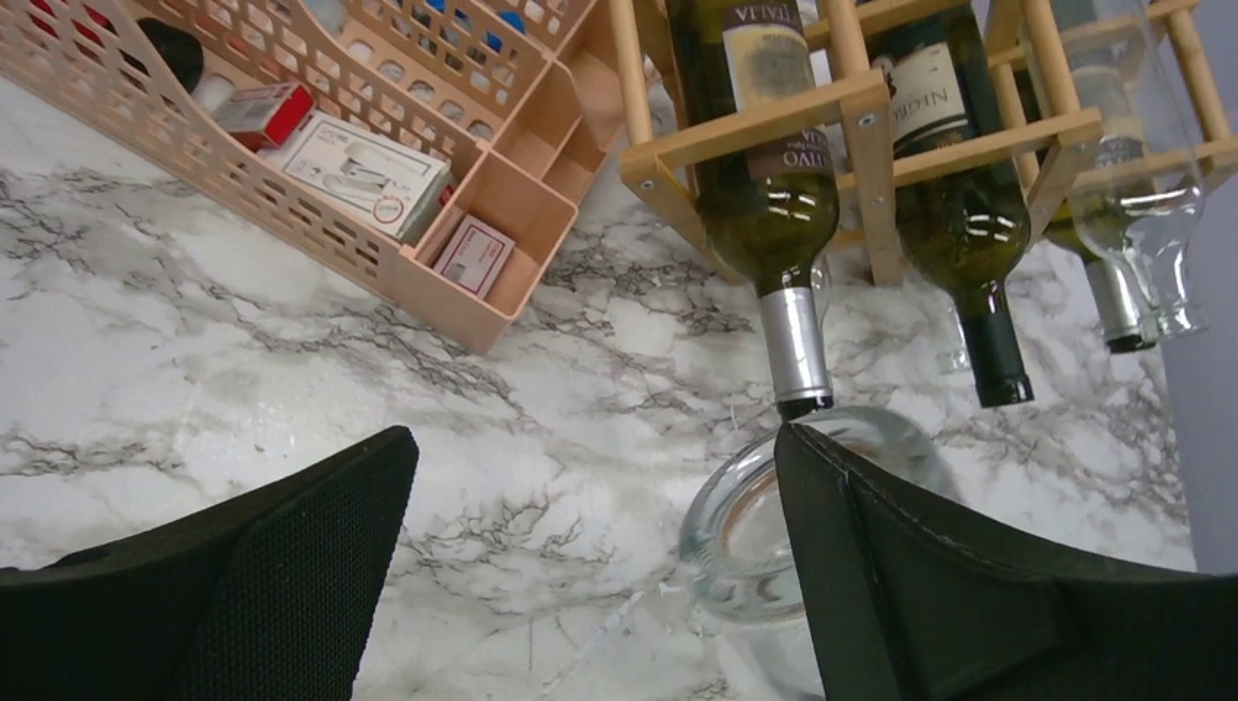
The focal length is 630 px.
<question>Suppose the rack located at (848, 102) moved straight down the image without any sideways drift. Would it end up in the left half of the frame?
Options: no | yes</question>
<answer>no</answer>
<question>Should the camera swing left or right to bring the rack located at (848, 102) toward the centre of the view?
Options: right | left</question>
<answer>right</answer>
